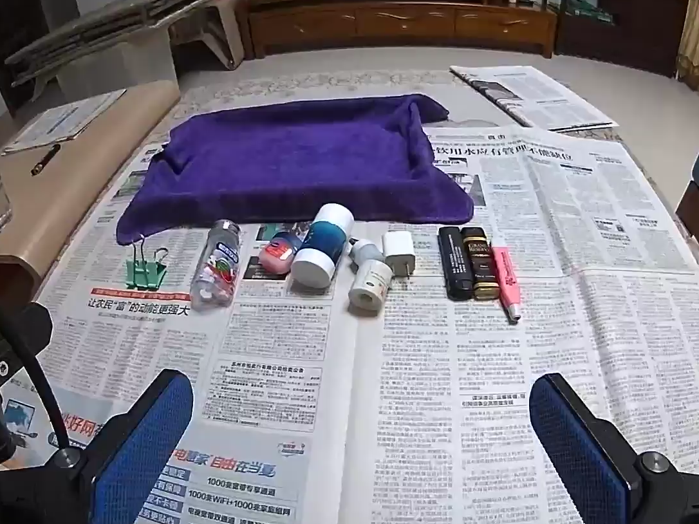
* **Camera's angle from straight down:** 43°
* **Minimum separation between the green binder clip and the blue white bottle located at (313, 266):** 14 cm
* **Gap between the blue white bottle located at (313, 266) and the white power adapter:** 3 cm
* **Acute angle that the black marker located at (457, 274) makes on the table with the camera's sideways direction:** 89°
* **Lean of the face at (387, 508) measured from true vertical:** 90°
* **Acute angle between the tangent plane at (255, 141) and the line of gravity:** 87°
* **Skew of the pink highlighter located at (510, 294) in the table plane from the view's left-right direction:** 87°
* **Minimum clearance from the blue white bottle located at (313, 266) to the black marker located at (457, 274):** 8 cm
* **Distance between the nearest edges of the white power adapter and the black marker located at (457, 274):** 3 cm
